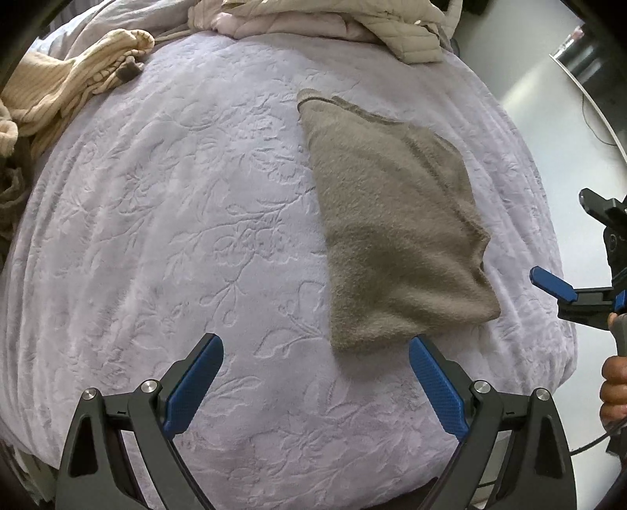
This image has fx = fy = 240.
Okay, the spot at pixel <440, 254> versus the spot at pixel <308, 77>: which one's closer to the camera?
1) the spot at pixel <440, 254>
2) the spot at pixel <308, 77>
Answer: 1)
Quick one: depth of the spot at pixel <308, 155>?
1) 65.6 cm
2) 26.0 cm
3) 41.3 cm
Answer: 2)
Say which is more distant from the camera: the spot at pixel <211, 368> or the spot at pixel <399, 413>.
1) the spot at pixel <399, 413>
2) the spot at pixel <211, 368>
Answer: 1)
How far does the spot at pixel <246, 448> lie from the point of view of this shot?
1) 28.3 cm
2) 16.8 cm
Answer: 2)
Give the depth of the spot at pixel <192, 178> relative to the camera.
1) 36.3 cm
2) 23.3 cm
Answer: 2)
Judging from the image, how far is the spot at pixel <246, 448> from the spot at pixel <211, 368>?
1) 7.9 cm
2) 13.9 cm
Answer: 2)
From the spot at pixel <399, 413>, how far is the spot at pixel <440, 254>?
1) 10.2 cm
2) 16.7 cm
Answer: 2)
